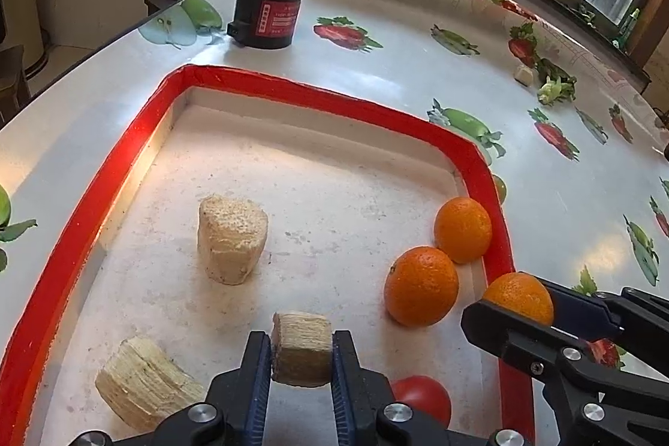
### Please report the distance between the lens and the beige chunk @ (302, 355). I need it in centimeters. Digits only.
10.8

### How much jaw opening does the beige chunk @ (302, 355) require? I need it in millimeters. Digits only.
18

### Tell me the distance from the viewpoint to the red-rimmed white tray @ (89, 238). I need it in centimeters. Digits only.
14.2

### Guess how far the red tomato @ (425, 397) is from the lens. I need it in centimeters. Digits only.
12.4

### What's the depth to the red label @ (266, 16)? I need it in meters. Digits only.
0.267

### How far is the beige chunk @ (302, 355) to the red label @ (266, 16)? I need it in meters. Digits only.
0.278

